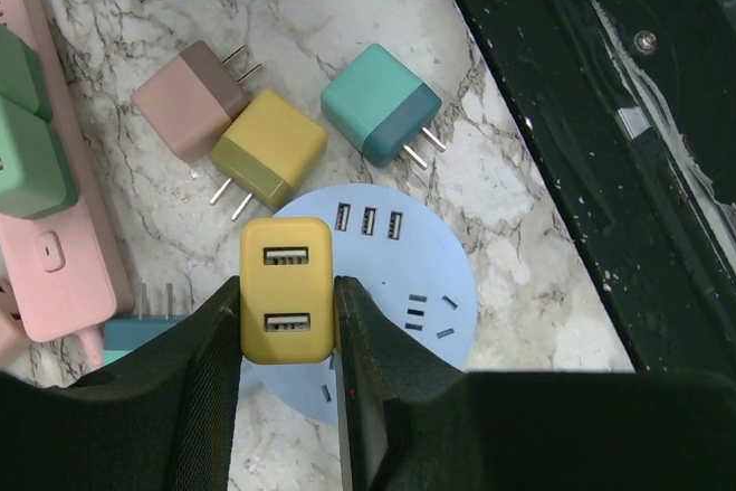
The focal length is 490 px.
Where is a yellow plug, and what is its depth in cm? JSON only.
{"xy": [285, 244], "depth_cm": 13.3}
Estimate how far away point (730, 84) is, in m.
0.251
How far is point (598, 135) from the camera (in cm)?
25.2
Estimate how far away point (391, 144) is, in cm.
22.7
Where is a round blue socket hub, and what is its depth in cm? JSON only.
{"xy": [398, 247], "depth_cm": 21.7}
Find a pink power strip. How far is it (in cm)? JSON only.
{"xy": [68, 277], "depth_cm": 21.9}
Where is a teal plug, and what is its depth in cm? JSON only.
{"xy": [381, 105], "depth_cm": 22.7}
